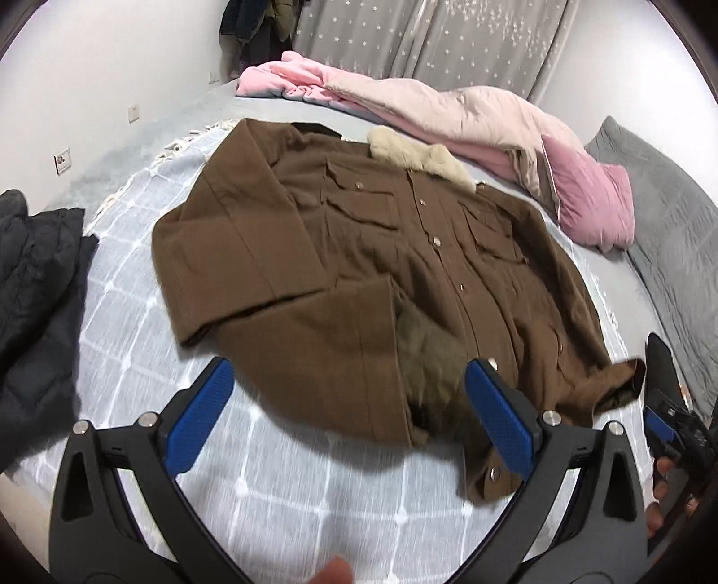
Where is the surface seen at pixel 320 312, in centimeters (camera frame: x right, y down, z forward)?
(-2.2, 1.7, 19.7)

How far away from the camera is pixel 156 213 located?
30.3 centimetres

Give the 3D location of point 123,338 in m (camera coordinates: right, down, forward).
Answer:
(-0.223, 0.050, 0.199)

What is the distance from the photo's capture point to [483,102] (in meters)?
0.72

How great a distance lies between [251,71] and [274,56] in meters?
1.07

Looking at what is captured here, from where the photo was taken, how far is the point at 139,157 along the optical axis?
0.37 m

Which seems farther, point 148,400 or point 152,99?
point 152,99

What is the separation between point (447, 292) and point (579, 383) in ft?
0.79

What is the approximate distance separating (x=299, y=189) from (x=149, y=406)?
31.7cm

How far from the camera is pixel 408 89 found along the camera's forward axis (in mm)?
793

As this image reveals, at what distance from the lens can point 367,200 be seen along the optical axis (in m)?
0.39

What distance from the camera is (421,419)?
0.19m

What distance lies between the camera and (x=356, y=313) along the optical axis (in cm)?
19.2

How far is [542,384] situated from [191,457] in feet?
1.12

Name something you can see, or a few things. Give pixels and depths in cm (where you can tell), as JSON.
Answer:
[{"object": "checked bedspread", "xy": [278, 485], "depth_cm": 17.0}, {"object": "large brown jacket", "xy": [395, 251], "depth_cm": 32.3}, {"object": "cream fur collar", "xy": [422, 155], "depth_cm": 50.1}, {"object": "black padded garment", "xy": [36, 287]}, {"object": "grey pillow", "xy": [673, 215]}, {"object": "pink pillow", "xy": [592, 197]}]

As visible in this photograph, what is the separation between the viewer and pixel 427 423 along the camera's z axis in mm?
191

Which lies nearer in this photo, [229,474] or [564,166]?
[229,474]

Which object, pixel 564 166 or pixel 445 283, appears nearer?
pixel 445 283
